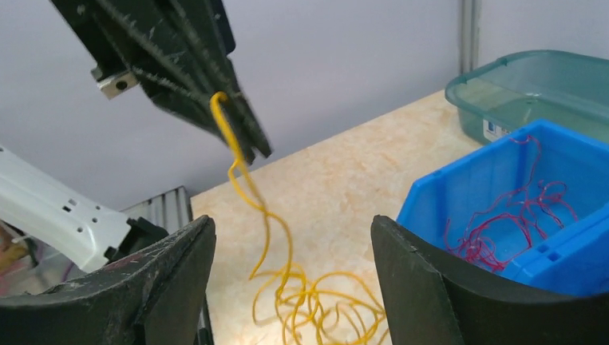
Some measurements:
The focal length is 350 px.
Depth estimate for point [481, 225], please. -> roughly 46.5 cm
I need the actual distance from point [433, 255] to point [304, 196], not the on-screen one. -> roughly 52.7 cm
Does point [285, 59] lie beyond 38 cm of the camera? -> yes
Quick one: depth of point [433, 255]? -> roughly 9.6 cm
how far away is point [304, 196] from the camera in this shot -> roughly 62.1 cm
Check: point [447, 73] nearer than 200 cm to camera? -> yes
